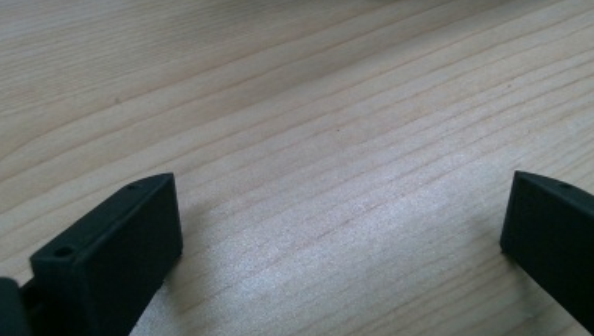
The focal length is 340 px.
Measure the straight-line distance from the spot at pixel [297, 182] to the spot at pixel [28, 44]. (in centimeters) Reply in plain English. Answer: It comes to 14.2 cm.
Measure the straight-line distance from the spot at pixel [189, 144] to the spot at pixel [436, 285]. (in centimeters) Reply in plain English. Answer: It comes to 9.8 cm.
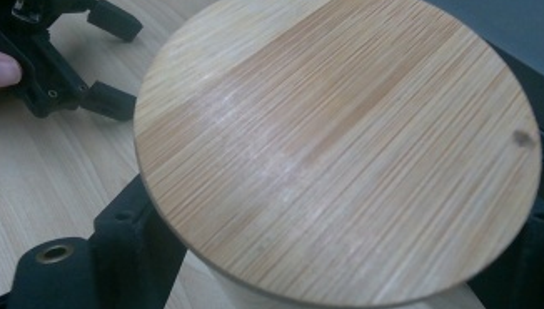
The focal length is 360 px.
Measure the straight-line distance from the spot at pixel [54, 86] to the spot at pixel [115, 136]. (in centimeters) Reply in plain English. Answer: It comes to 5.3 cm.
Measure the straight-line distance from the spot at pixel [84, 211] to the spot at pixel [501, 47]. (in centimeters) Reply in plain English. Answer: It comes to 23.6 cm.
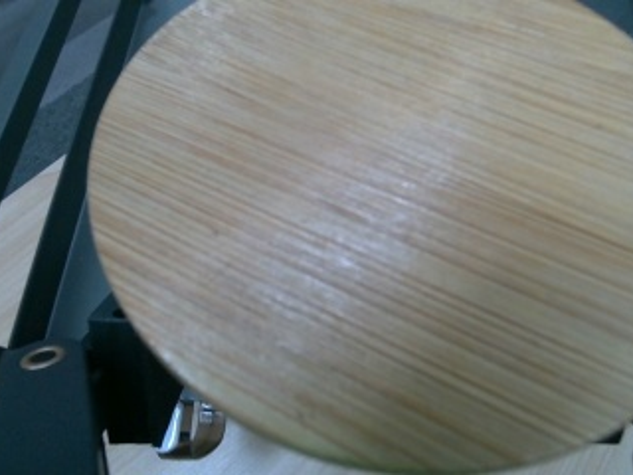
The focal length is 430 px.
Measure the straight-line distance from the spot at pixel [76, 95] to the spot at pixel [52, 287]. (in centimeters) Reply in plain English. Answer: It comes to 162.0 cm.
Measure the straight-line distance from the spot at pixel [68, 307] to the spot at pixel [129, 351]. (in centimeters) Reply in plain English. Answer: It comes to 12.9 cm.
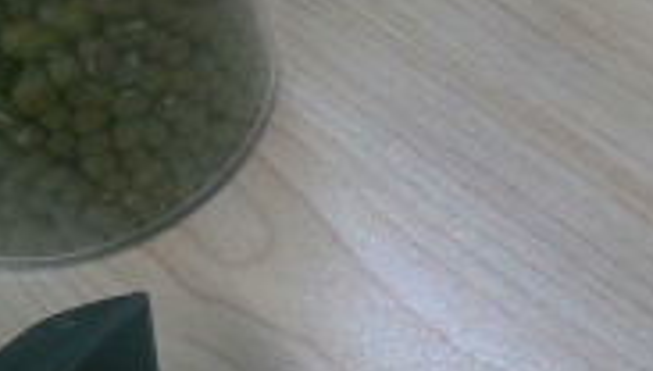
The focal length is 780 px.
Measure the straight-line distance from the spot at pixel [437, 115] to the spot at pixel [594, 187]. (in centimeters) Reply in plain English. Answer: It comes to 3.6 cm.
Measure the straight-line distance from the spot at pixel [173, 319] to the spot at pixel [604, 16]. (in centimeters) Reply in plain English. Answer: It comes to 11.1 cm.
